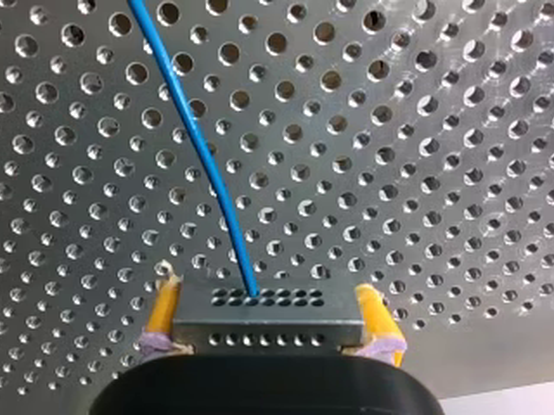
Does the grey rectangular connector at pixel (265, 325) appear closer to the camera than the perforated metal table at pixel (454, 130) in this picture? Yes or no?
Yes.
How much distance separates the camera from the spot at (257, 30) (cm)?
~21.4 cm.
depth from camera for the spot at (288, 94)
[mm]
~230 mm.
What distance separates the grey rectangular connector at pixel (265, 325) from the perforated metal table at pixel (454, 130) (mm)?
~166 mm.
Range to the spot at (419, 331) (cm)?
~30.1 cm.
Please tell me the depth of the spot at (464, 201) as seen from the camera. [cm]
~25.9 cm.
